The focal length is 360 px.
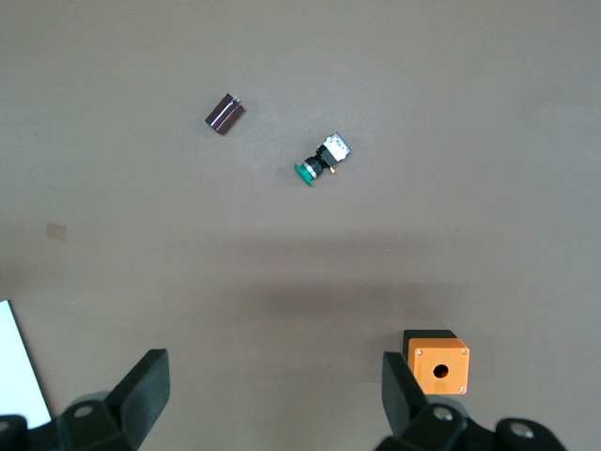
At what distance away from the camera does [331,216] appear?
1.794 ft

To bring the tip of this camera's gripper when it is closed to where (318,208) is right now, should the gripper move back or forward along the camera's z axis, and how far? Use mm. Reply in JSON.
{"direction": "forward", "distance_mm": 381}

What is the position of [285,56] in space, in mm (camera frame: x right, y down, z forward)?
(-25, -242, 515)

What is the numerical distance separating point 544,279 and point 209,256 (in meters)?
0.516

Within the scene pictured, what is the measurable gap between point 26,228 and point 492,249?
0.716 metres

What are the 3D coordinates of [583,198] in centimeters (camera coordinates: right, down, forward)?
(41.9, -4.2, 53.7)

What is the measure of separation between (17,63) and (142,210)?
27.3 centimetres

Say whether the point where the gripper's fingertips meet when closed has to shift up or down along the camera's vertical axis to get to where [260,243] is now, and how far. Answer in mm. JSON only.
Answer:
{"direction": "up", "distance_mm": 34}

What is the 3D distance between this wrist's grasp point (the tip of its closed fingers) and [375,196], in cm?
40.9

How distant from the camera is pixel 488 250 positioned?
1.806ft

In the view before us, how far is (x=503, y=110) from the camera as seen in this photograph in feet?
1.710

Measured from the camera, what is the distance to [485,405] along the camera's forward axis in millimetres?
586

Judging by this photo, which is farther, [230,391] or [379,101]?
[230,391]

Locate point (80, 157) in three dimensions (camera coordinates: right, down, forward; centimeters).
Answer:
(-33.3, -10.4, 54.0)

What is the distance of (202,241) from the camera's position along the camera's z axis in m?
0.555

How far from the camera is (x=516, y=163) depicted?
1.744 ft

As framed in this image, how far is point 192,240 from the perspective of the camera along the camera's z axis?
0.555 metres

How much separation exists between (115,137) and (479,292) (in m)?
0.599

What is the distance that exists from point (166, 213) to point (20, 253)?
9.58 inches

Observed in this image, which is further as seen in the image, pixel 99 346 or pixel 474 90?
pixel 99 346

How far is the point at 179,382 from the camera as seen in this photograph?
58.9 centimetres

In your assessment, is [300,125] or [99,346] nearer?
[300,125]

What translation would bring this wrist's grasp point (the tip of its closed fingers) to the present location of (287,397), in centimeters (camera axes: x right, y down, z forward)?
(-1.4, 21.9, 42.6)

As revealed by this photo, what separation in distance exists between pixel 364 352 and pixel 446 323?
0.447 ft

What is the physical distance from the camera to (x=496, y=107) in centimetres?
52.1
